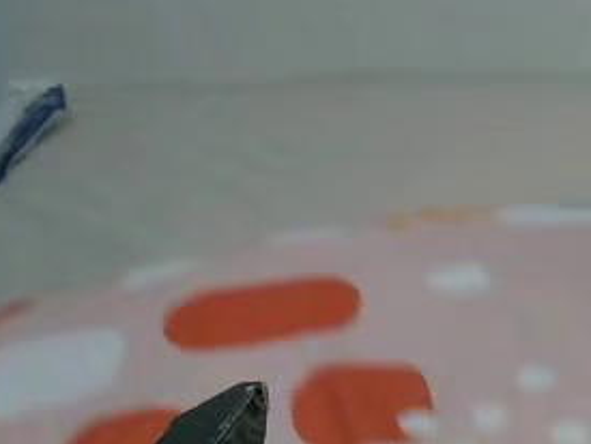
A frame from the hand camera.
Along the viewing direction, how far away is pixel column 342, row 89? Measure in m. Around 0.929 m.
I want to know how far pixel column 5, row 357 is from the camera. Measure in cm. Around 35.2 cm.
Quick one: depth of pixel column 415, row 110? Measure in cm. Around 87.3 cm.
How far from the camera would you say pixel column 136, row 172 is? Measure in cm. Around 87.0 cm.
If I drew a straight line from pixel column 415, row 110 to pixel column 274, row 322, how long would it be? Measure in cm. Around 57.9 cm.
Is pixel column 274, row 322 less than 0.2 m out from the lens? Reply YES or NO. NO.
